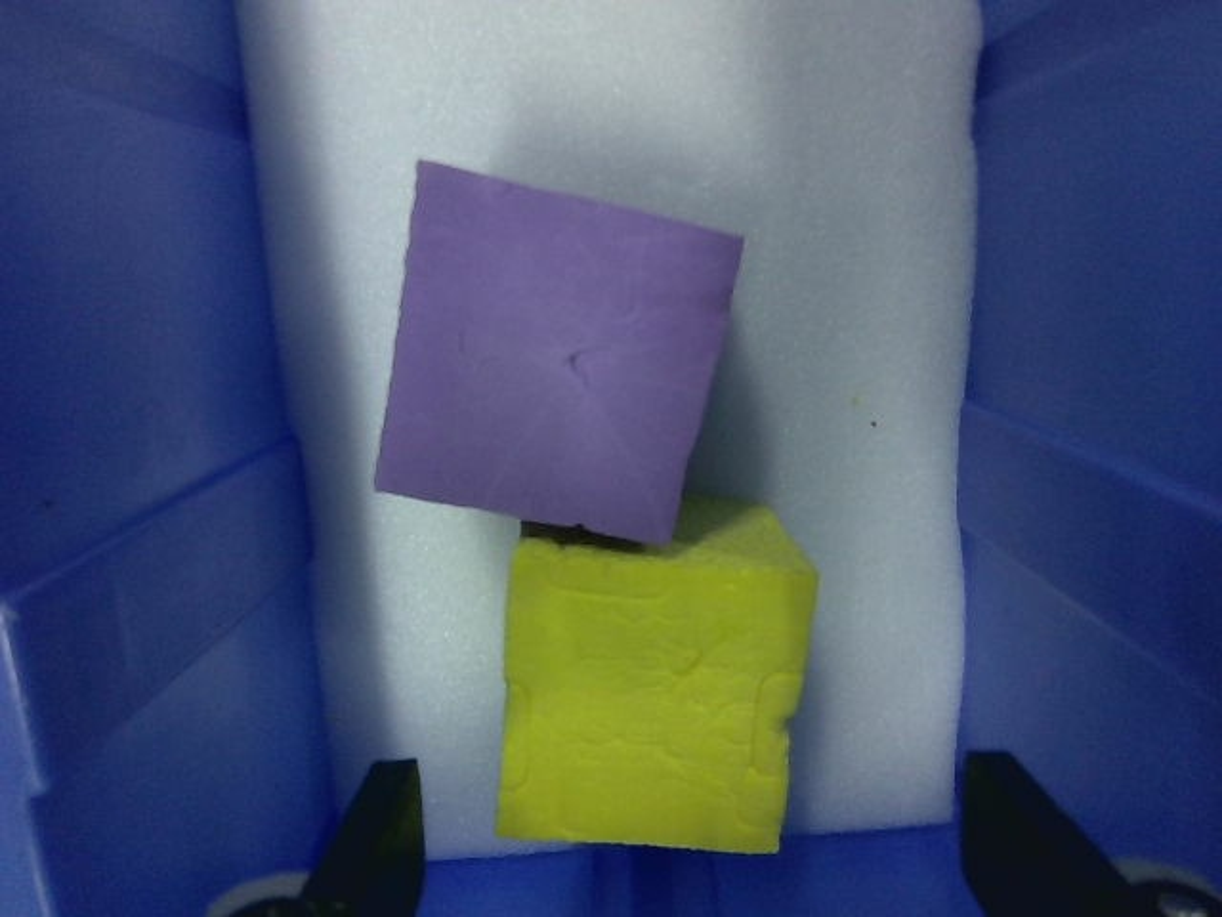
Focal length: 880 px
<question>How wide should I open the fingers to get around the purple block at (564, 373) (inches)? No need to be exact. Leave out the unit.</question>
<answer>2</answer>
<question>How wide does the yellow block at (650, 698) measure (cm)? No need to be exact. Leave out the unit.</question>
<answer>6</answer>
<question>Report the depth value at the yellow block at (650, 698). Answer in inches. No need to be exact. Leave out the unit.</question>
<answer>7</answer>
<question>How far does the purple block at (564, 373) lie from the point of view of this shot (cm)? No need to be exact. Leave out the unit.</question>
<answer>16</answer>
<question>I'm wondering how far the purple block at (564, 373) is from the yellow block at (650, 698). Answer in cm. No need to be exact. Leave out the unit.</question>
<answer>7</answer>
